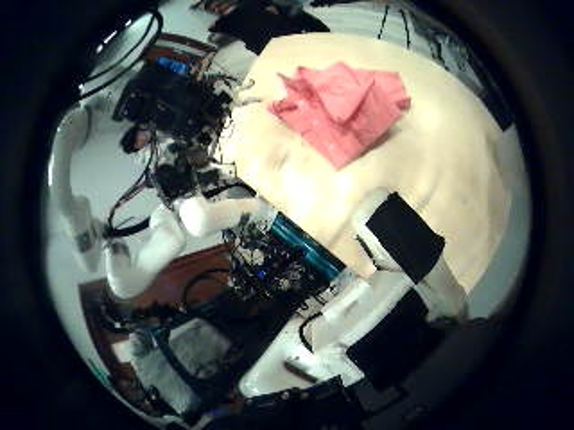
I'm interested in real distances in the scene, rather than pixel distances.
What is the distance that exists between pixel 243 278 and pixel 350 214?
323 mm

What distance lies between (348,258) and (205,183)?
0.41 metres

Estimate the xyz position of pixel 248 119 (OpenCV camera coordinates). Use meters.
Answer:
(-0.149, -0.406, 0.514)

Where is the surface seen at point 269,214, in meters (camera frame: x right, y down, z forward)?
(-0.050, 0.012, 0.544)

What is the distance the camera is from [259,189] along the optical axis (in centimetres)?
52.4

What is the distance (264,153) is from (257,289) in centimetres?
45.0

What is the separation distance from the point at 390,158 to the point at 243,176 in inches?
21.06

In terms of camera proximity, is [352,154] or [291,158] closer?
[352,154]

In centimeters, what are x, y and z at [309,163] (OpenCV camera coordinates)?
(8.3, -14.4, 39.5)

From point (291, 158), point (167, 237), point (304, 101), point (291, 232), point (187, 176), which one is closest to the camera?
point (187, 176)

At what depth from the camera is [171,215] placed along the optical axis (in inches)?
11.97

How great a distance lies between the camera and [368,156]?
0.979 ft

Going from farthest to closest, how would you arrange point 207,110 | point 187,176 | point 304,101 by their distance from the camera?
point 304,101 > point 187,176 > point 207,110

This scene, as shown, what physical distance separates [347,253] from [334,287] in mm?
164

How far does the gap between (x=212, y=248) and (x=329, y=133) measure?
1.92 metres

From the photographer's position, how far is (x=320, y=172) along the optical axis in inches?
14.98

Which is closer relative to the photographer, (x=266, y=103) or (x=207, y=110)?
(x=207, y=110)

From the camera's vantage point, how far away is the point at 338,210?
0.36 m

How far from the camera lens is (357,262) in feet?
1.14

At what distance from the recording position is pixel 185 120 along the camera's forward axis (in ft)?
0.43

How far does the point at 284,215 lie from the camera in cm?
52.8

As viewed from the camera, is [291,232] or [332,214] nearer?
[332,214]

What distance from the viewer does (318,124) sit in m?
0.31
